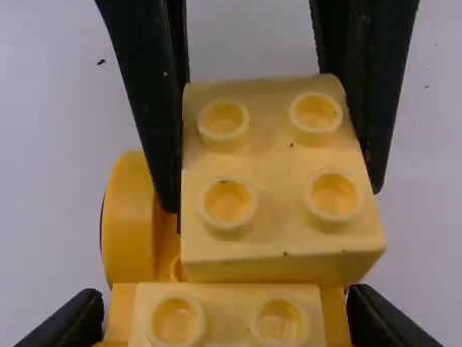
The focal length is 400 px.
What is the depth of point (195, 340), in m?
0.06
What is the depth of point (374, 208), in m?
0.06
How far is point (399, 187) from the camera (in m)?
0.13
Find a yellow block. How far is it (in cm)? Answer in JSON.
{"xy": [279, 208], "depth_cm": 6.5}
